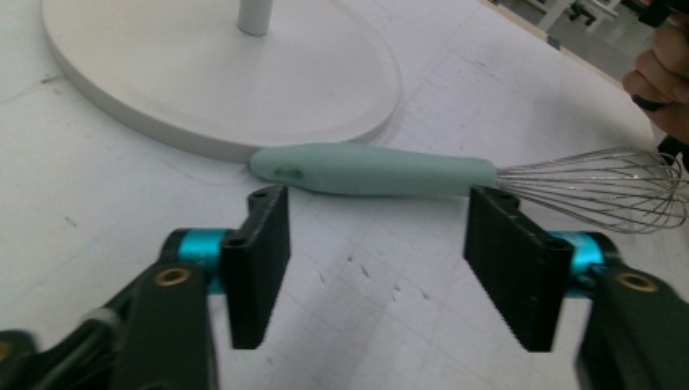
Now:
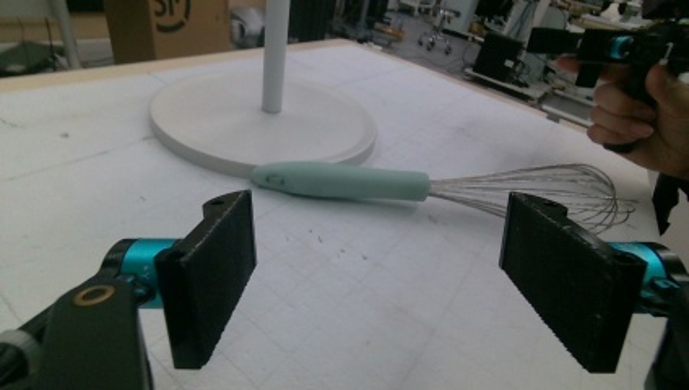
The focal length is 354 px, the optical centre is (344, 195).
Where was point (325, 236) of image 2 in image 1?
[370, 264]
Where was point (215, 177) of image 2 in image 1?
[186, 163]
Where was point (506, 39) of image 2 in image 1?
out of view
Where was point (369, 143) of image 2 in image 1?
[396, 97]
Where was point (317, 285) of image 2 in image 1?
[378, 357]
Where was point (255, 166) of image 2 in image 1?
[257, 150]
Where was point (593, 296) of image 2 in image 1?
on the gripper
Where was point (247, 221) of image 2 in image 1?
on the gripper
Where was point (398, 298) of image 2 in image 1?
[477, 358]
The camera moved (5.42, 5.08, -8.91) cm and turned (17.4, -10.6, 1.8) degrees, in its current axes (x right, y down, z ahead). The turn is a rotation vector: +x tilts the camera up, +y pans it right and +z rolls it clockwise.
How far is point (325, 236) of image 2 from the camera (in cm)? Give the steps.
Match in image 1: (370, 264)
Lens distortion: small
Without the rotation = (370, 264) rotated by (-17.4, 10.6, -1.8) degrees = (450, 390)
Disparity in y = 390 - 236 = 154 px
Pixels from centre = 390 - 195 = 195 px
Depth = (focal length * move down - pixels from centre * move ahead) / disparity = (354 * 5.08 - 195 * (-8.91)) / 154 = (1798.32 - (-1737.45)) / 154 = 3535.77 / 154 = 23.0 cm
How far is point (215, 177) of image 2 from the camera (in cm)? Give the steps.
Match in image 1: (186, 163)
Lens distortion: small
Without the rotation = (186, 163) rotated by (-17.4, 10.6, -1.8) degrees = (258, 275)
Disparity in y = 275 - 177 = 98 px
Pixels from centre = 275 - 195 = 80 px
Depth = (focal length * move down - pixels from centre * move ahead) / disparity = (354 * 5.08 - 80 * (-8.91)) / 98 = (1798.32 - (-712.8)) / 98 = 2511.12 / 98 = 25.6 cm
